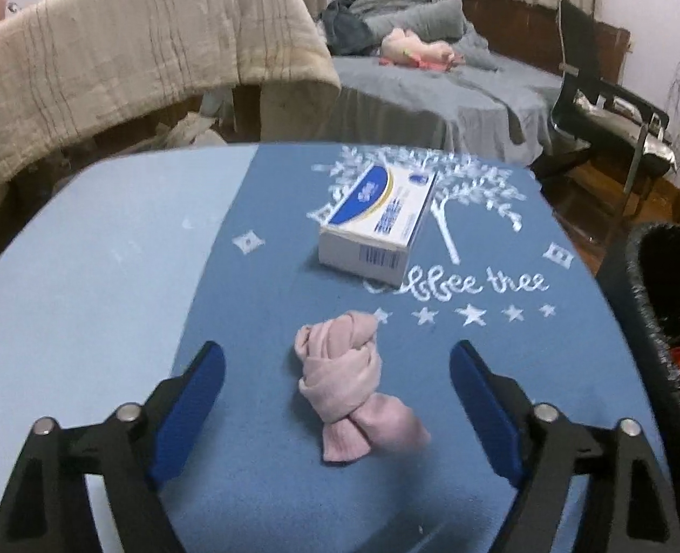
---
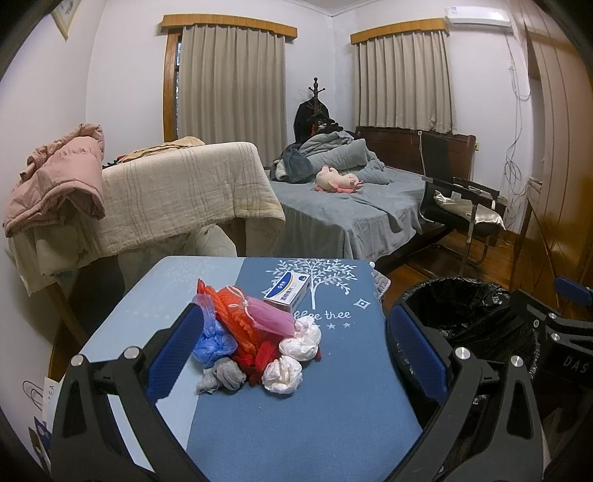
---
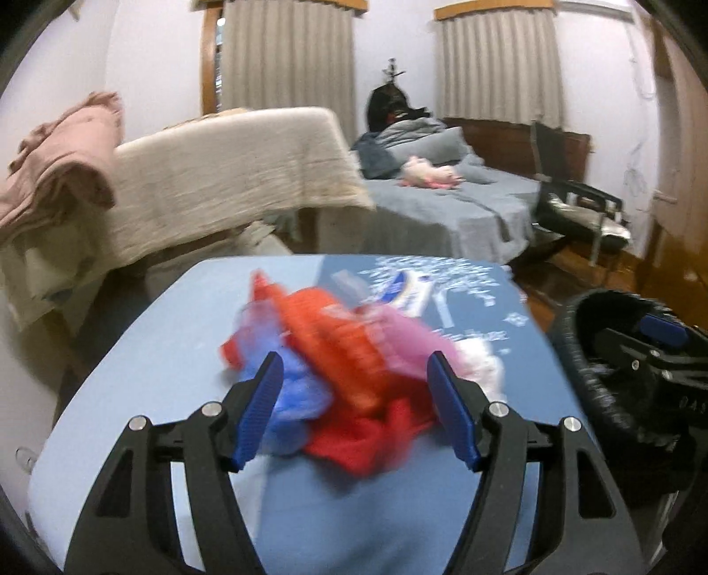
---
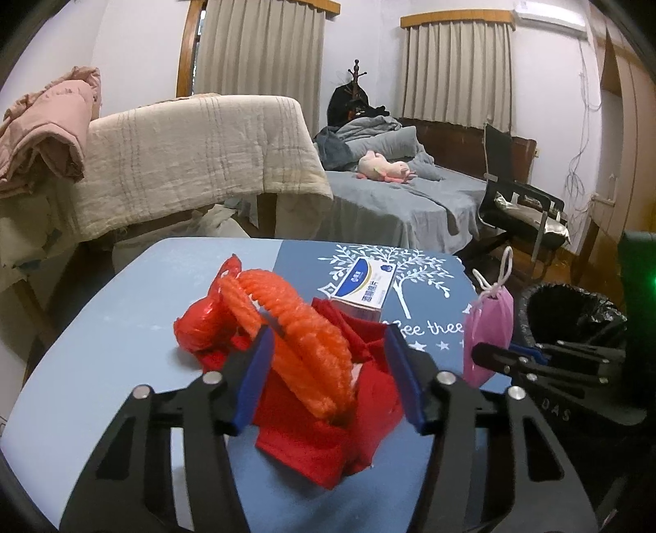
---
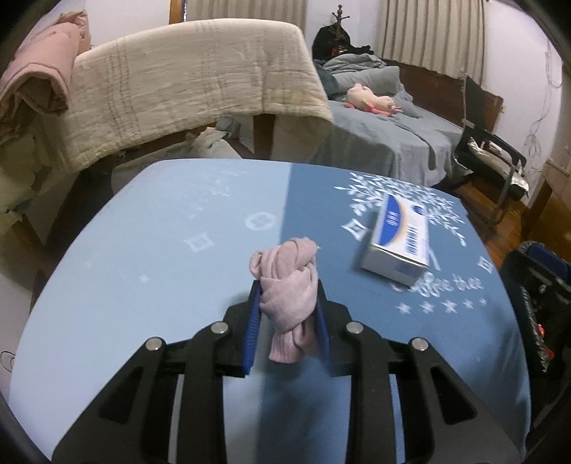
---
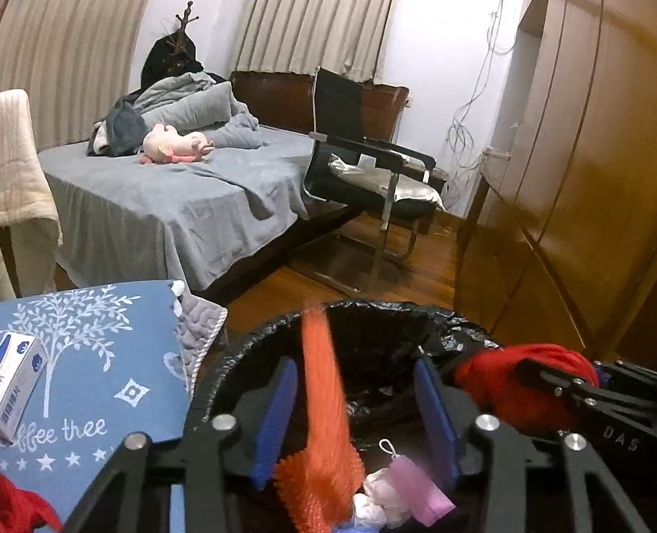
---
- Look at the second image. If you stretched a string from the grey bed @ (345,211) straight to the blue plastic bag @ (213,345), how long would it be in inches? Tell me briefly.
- Looks like 35.9 inches.
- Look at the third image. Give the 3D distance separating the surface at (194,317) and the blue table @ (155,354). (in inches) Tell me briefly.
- Just about 3.2 inches.
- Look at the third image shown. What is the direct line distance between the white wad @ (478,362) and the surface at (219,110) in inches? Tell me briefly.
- approx 104.9 inches
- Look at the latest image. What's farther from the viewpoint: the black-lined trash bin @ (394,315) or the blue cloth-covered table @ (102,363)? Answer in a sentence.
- The black-lined trash bin is further.
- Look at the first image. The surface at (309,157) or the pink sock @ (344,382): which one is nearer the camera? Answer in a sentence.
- The pink sock @ (344,382) is the nearer one.
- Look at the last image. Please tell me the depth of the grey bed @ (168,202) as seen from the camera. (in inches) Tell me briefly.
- 29.0 inches.
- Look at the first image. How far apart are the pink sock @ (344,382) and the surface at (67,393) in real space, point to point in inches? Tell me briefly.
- Straight line: 6.4 inches.
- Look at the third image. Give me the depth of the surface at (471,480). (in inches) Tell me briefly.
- Around 5.9 inches.
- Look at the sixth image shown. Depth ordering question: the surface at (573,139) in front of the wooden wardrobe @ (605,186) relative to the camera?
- no
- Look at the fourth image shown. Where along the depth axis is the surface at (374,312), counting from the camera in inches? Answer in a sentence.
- I'd say 9.5 inches.
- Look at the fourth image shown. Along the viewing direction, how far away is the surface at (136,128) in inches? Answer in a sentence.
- It's roughly 14.2 inches from the lens.
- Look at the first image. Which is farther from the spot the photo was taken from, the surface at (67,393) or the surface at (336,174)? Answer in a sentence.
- The surface at (336,174) sits farther back.
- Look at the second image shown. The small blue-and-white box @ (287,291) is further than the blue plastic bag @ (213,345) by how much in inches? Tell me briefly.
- 5.4 inches.
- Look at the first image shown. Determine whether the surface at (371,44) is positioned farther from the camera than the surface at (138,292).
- yes
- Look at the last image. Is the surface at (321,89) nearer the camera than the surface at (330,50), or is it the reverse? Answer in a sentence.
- The surface at (321,89) is nearer the lens.
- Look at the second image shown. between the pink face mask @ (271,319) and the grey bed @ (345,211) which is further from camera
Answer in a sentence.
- It would be the grey bed.
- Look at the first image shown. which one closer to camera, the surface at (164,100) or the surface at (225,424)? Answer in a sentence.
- The surface at (225,424) is in front.
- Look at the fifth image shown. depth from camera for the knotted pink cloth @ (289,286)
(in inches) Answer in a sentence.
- That's 3.9 inches.
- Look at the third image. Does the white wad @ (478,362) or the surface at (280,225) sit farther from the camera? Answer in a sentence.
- The surface at (280,225) is deeper.
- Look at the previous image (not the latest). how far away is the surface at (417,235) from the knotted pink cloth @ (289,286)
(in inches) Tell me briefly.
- Around 5.8 inches.
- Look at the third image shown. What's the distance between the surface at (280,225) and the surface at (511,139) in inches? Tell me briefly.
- About 94.5 inches.
